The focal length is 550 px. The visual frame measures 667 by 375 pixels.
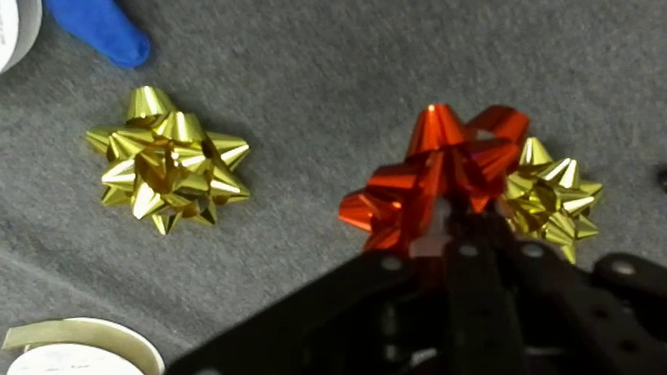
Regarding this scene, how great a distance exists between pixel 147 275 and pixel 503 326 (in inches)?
10.02

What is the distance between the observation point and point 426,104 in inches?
9.77

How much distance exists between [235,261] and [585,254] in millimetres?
192

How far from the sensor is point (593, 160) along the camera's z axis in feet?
0.861

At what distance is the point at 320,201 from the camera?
0.920 feet

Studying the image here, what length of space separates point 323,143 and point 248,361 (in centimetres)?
17.7

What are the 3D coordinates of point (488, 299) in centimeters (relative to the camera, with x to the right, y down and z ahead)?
(2.8, 2.0, 10.0)

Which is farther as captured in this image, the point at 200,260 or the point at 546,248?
the point at 200,260

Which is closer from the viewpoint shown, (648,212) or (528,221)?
(528,221)

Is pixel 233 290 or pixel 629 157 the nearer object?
pixel 629 157

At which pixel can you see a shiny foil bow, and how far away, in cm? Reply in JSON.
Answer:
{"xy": [430, 174], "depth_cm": 15.6}

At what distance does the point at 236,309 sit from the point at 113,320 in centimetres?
7.1

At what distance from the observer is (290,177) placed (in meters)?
0.273

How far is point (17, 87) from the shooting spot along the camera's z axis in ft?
0.825

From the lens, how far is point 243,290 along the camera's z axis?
0.315 m

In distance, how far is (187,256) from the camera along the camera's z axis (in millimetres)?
302

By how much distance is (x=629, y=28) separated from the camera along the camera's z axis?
0.743 feet

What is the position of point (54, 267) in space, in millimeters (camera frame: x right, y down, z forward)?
(-148, 42, 306)
